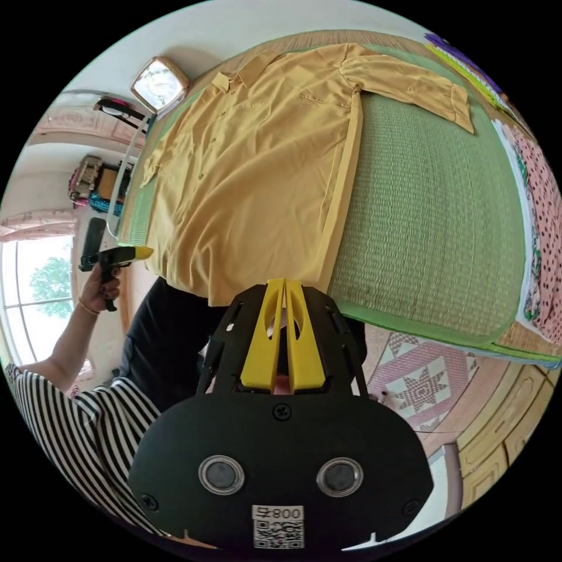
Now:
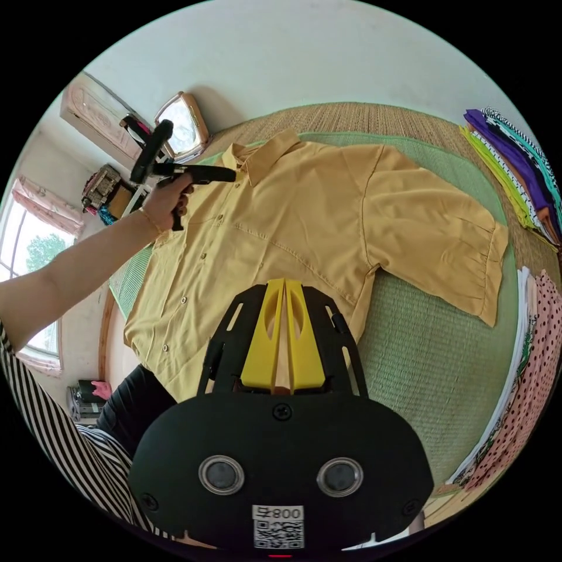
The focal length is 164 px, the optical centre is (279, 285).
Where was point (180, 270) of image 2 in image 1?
[191, 167]
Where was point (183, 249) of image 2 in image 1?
[192, 148]
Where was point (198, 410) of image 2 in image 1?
on the gripper
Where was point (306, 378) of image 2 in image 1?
on the gripper
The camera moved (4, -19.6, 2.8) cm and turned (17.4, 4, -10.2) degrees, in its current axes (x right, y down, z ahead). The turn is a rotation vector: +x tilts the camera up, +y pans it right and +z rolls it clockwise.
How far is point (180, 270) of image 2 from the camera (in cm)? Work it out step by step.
Same point in image 1: (191, 167)
Lens distortion: too large to triangulate
Estimated depth ≈ 33.7 cm
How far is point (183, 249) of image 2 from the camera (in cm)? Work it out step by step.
Same point in image 1: (192, 148)
Lens distortion: too large to triangulate
Estimated depth ≈ 35.5 cm
